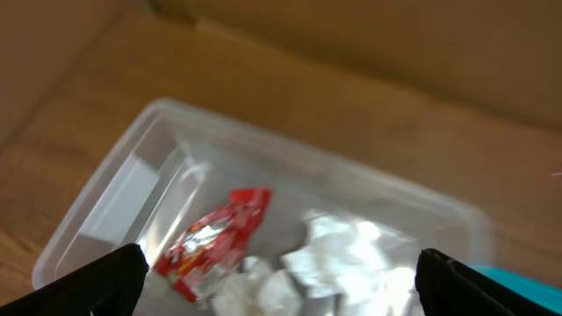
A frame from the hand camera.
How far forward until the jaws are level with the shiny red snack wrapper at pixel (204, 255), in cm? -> 14.6 centimetres
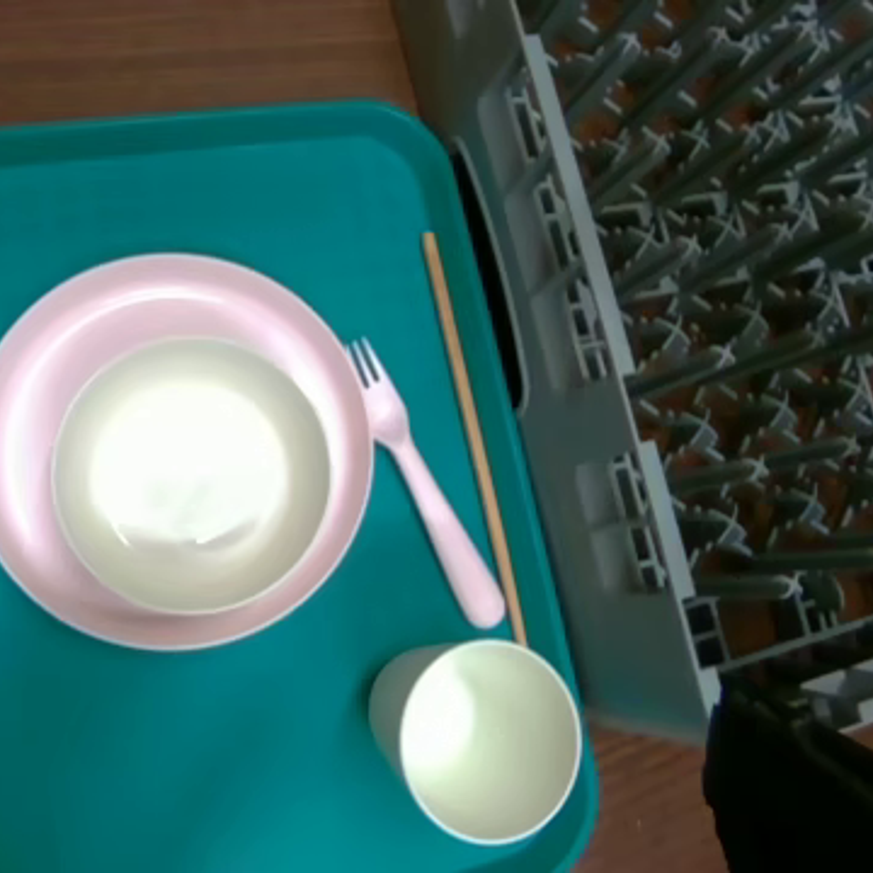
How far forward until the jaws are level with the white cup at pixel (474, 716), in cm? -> 20.1 centimetres
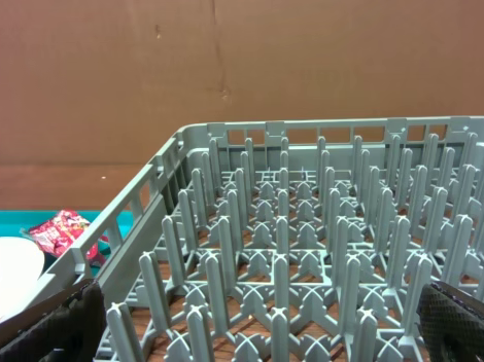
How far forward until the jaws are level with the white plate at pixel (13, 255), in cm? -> 23.0 centimetres
